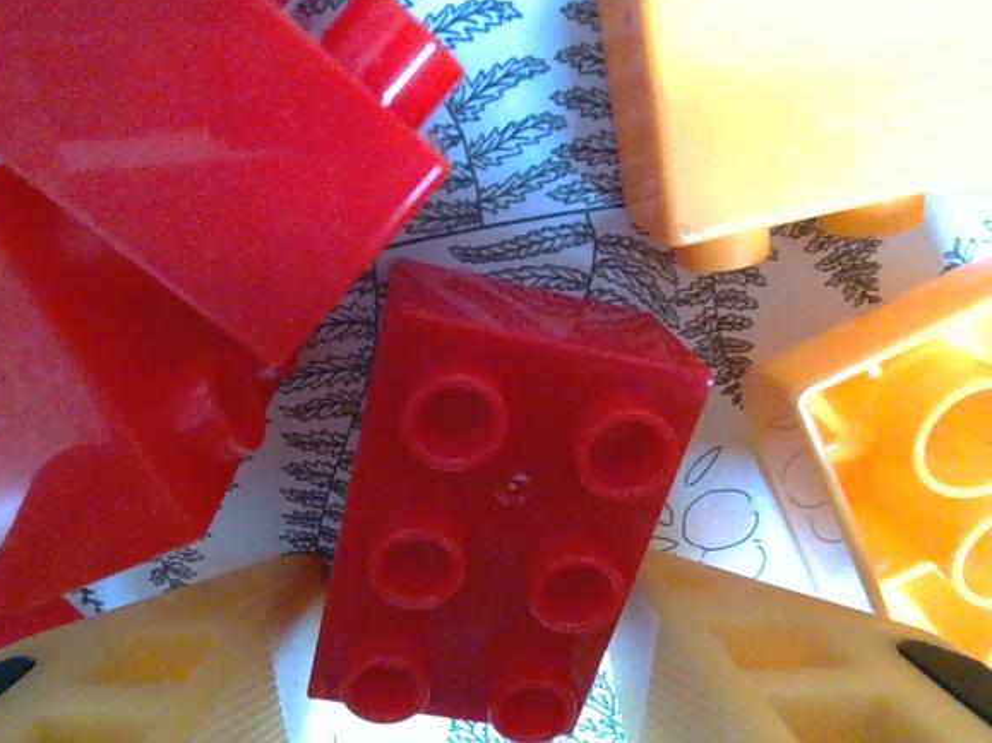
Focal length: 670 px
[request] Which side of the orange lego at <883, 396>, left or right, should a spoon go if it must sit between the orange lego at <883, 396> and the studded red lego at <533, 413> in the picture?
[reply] left
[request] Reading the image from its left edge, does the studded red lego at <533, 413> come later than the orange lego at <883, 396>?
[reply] no
